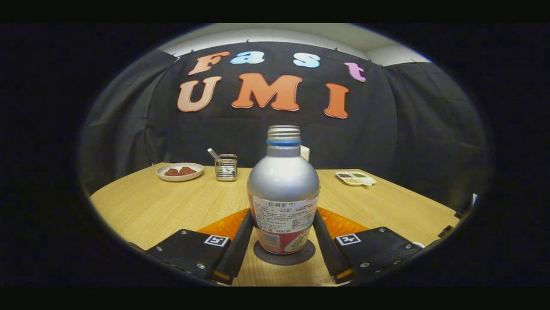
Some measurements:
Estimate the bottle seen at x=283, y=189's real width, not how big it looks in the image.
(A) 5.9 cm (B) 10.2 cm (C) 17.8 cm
A

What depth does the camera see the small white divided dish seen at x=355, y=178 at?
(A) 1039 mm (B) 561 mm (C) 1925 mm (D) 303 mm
B

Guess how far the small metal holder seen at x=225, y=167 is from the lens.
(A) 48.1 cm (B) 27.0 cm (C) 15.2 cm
A

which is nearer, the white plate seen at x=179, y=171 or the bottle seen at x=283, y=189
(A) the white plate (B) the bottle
B

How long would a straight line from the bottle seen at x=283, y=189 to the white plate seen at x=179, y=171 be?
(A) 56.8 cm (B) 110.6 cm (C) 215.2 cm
A

